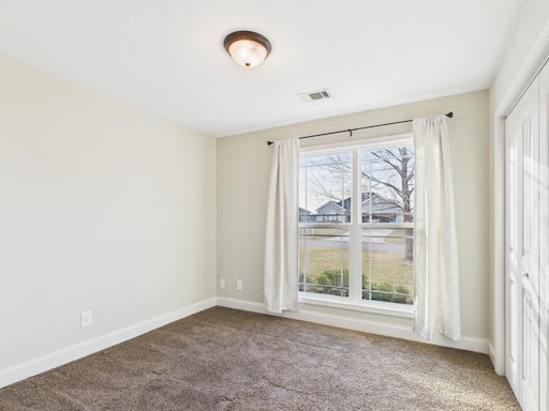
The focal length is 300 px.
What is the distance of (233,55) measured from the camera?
6.99 feet

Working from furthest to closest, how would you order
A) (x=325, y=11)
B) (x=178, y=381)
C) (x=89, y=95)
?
(x=89, y=95)
(x=178, y=381)
(x=325, y=11)

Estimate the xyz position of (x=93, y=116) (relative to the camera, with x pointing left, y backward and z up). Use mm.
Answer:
(1634, -2900, 807)

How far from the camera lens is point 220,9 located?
71.2 inches

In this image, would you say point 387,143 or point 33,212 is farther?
point 387,143

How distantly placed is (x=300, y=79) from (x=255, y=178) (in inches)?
61.8

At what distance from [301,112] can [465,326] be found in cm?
268

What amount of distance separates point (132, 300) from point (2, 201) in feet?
4.61

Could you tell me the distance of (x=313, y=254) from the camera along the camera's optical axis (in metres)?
3.61

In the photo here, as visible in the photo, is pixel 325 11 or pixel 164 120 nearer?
pixel 325 11

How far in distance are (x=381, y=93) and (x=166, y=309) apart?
3.24m

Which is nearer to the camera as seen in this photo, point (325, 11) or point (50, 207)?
point (325, 11)

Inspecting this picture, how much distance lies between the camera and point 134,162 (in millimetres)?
3235

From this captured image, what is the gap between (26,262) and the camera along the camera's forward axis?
7.87 ft

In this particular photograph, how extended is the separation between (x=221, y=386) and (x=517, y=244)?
2.27 metres

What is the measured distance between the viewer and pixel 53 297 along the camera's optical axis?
2545mm

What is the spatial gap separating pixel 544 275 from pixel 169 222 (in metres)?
3.37

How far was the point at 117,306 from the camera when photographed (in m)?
3.00

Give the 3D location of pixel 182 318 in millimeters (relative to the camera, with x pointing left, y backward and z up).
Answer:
(1085, -3634, -1361)

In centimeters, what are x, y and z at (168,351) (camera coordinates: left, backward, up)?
(95, -275, -134)

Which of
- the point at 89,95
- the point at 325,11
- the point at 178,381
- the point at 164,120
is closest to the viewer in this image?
the point at 325,11

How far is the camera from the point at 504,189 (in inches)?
88.8

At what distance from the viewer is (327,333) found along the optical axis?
10.2 ft
